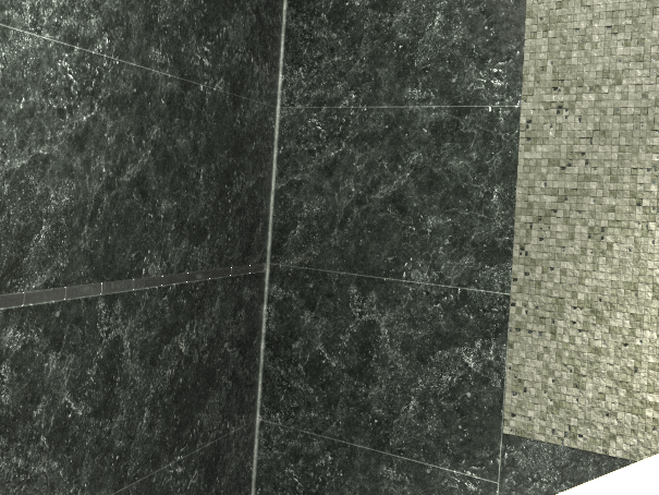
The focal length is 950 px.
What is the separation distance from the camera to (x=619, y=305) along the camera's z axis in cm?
248

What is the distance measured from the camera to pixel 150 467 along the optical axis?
9.17ft

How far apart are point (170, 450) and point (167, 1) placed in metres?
1.26

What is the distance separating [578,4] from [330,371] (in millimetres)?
1453

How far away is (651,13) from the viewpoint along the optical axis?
2402 mm

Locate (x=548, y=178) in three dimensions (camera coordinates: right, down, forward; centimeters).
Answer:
(61, -19, 264)

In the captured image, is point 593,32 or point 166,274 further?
point 166,274

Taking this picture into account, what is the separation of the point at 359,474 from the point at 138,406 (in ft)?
2.64

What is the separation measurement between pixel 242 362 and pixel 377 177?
786 mm

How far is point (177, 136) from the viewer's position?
109 inches

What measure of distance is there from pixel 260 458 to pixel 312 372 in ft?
1.32

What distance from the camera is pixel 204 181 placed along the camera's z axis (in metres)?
2.95

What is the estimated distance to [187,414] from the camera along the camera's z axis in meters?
2.98

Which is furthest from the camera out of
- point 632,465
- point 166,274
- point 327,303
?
point 327,303

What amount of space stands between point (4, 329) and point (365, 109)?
4.60 feet

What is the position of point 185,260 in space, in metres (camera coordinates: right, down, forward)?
(-0.40, 0.03, 2.88)

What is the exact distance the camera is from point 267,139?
3373 millimetres

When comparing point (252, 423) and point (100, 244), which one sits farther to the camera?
point (252, 423)

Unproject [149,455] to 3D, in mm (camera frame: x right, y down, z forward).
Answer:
(-480, 567, 2783)

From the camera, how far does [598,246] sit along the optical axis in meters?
2.52

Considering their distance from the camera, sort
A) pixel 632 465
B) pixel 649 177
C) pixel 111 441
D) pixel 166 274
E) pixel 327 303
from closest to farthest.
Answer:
1. pixel 632 465
2. pixel 649 177
3. pixel 111 441
4. pixel 166 274
5. pixel 327 303

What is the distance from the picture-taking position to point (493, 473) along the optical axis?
277 cm

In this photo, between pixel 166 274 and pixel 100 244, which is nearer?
pixel 100 244
